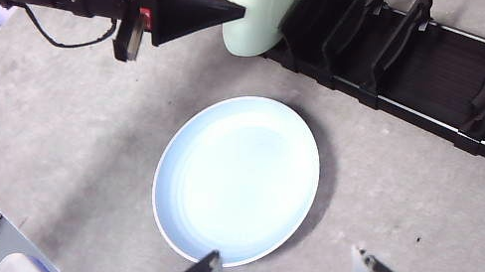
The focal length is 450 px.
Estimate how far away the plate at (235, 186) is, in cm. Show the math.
Physical size ≈ 19.3 cm
Edges: (223, 262), (249, 96)
Apparent size = √((249 - 223)² + (262 - 96)²) = 168 px
Depth = focal length · physical size / apparent size = 450 · 19.3 / 168 = 51.7 cm
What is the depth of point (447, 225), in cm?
42.8
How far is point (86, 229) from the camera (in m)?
0.558
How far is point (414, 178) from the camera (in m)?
0.455
